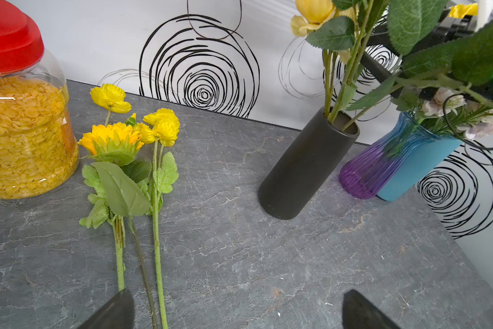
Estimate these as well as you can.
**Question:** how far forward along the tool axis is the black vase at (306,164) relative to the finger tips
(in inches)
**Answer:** 10.6 inches

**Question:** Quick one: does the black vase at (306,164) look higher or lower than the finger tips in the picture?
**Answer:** higher

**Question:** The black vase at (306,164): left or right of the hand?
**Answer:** right

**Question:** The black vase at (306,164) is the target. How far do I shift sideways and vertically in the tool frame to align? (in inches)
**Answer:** right: 4.4 inches, then down: 2.7 inches

